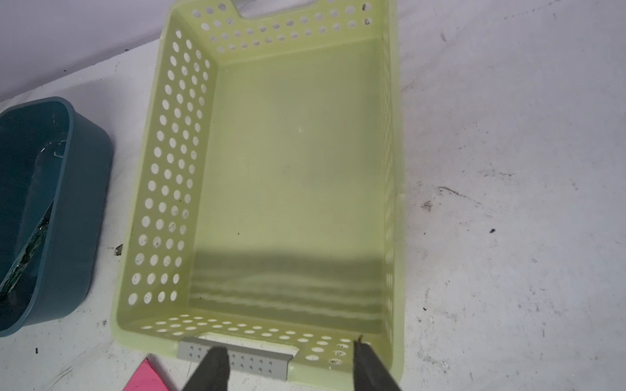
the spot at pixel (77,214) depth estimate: 311 millimetres
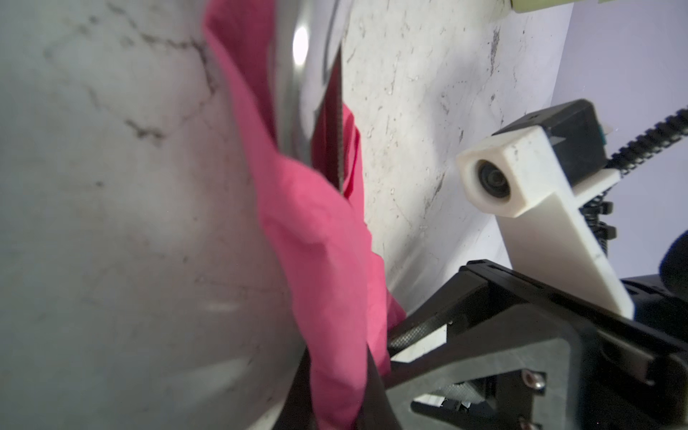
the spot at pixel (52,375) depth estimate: 46 millimetres
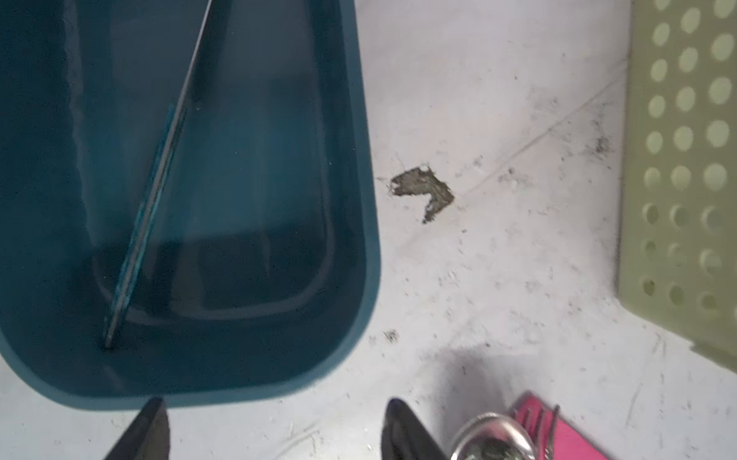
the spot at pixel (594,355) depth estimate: 243 millimetres
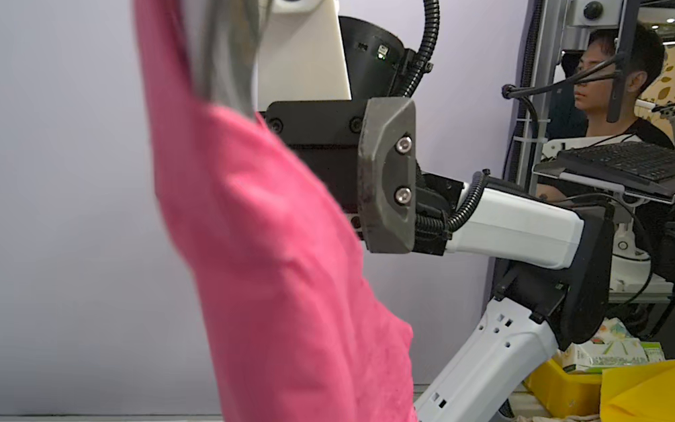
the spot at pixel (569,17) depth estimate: 664 millimetres
